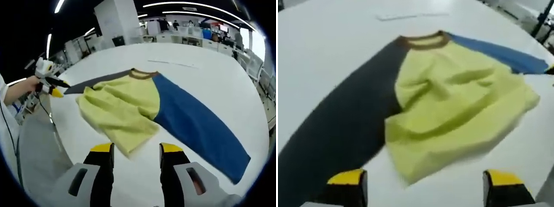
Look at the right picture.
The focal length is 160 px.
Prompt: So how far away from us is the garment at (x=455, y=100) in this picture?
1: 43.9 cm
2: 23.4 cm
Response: 2

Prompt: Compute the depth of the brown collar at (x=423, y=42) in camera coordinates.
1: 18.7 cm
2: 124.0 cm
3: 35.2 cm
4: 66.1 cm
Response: 3

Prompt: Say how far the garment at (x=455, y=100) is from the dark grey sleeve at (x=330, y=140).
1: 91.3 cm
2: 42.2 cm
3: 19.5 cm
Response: 3

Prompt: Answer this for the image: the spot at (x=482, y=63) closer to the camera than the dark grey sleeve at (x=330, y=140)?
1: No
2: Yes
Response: 1

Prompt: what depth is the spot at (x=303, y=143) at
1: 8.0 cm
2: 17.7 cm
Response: 2

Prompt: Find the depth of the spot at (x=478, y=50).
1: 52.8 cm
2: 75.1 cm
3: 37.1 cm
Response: 3

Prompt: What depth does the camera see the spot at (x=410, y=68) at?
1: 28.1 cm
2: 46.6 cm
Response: 1

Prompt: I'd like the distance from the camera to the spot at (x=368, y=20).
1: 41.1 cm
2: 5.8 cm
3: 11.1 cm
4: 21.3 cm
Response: 1

